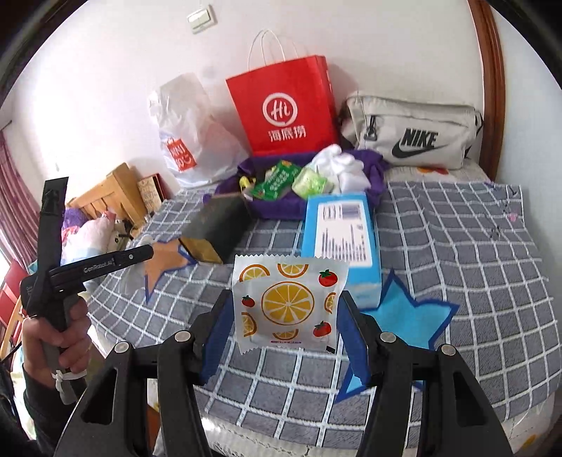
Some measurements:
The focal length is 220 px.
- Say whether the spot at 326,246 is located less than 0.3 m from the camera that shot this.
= yes
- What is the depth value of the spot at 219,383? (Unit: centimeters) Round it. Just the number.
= 21
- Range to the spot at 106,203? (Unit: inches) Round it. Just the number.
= 40
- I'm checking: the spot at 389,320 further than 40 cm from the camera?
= no
